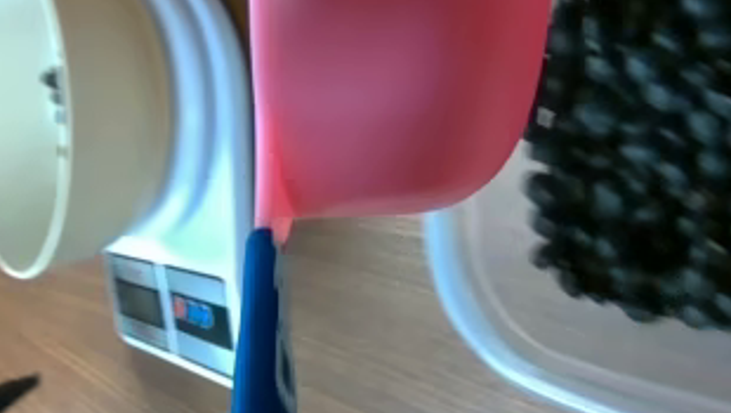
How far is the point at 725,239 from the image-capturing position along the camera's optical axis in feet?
0.621

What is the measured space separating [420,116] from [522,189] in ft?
0.315

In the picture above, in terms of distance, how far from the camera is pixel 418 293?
31.0 centimetres

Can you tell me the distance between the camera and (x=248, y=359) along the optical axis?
0.266 ft

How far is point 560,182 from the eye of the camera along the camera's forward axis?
207 mm

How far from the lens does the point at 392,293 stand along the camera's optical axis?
1.054 feet

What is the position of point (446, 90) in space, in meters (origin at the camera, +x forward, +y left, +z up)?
(0.122, -0.012, 0.018)

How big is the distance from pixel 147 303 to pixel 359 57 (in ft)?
1.180

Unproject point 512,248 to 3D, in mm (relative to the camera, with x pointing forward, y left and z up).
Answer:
(208, -38, -11)

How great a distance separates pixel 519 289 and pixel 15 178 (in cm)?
33.3

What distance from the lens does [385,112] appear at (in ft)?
0.399

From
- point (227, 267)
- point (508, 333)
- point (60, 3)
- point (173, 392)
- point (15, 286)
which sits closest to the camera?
point (508, 333)

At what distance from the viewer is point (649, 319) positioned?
0.657ft

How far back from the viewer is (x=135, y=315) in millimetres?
460

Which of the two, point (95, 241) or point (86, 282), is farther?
point (86, 282)

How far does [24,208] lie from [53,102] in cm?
6.7

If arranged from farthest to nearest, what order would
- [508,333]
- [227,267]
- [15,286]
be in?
[15,286] → [227,267] → [508,333]

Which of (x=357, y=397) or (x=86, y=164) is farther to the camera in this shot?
(x=357, y=397)

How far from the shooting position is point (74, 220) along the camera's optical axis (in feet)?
1.066

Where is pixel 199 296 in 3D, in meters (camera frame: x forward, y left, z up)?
(0.395, 0.088, -0.047)

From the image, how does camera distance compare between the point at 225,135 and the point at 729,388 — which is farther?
the point at 225,135

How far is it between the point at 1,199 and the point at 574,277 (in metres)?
0.338

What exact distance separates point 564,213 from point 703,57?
0.160 ft
